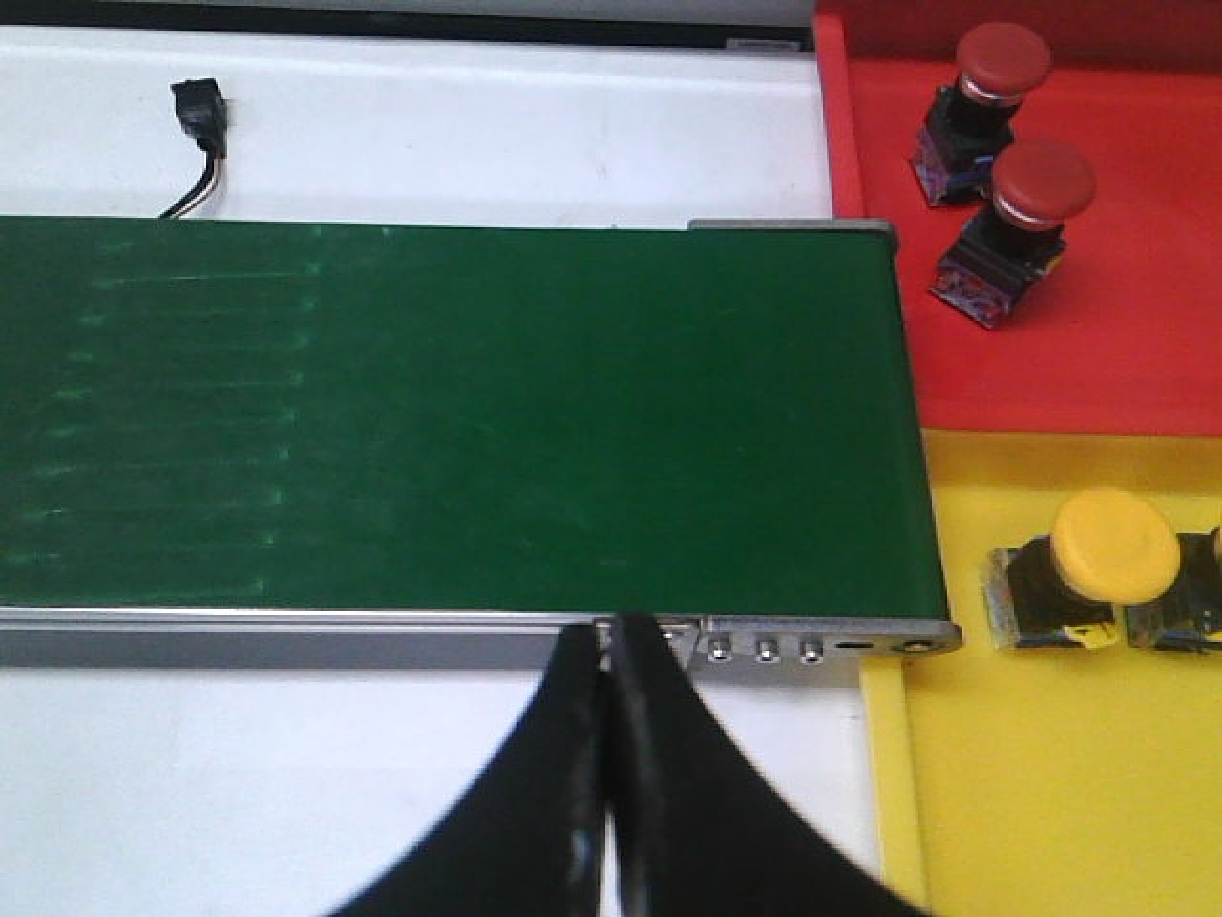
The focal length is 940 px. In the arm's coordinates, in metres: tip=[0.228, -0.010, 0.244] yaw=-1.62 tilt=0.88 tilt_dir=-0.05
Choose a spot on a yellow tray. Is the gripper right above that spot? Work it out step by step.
Yellow tray: pixel (1045, 778)
Spot straight below the gripper: (630, 871)
Gap right in the image ≈ 0.144 m
Gap up in the image ≈ 0.028 m
Image right, in the arm's axes = (cos(yaw), sin(yaw)) = (cos(-1.62), sin(-1.62)) = (-0.049, -0.999)
Image up, in the arm's axes = (-sin(yaw), cos(yaw)) = (0.999, -0.049)
Move = gap right × image right + gap up × image up = 0.144 × (-0.049, -0.999) + 0.028 × (0.999, -0.049) = (0.021, -0.145) m
Target = tip + move = (0.228, -0.010) + (0.021, -0.145) = (0.249, -0.155) m
Distance to move = √(0.021² + (-0.145)²) = 0.147 m
Lined up (within 0.02 m)? 0.147 ≥ 0.02, so no
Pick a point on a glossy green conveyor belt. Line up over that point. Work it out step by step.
Glossy green conveyor belt: pixel (260, 415)
Spot straight below the gripper: (630, 871)
Gap right in the image ≈ -0.120 m
Gap up in the image ≈ 0.133 m
Image right, in the arm's axes = (cos(yaw), sin(yaw)) = (cos(-1.62), sin(-1.62)) = (-0.049, -0.999)
Image up, in the arm's axes = (-sin(yaw), cos(yaw)) = (0.999, -0.049)
Move = gap right × image right + gap up × image up = -0.120 × (-0.049, -0.999) + 0.133 × (0.999, -0.049) = (0.139, 0.113) m
Target = tip + move = (0.228, -0.010) + (0.139, 0.113) = (0.367, 0.103) m
Distance to move = √(0.139² + 0.113²) = 0.179 m
Lined up already (within 0.02 m)? 0.179 ≥ 0.02, so no
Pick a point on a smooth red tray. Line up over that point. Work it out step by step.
Smooth red tray: pixel (1110, 348)
Spot straight below the gripper: (630, 871)
Gap right in the image ≈ 0.211 m
Gap up in the image ≈ 0.203 m
Image right, in the arm's axes = (cos(yaw), sin(yaw)) = (cos(-1.62), sin(-1.62)) = (-0.049, -0.999)
Image up, in the arm's axes = (-sin(yaw), cos(yaw)) = (0.999, -0.049)
Move = gap right × image right + gap up × image up = 0.211 × (-0.049, -0.999) + 0.203 × (0.999, -0.049) = (0.192, -0.221) m
Target = tip + move = (0.228, -0.010) + (0.192, -0.221) = (0.420, -0.231) m
Distance to move = √(0.192² + (-0.221)²) = 0.293 m
Lined up already (within 0.02 m)? 0.293 ≥ 0.02, so no
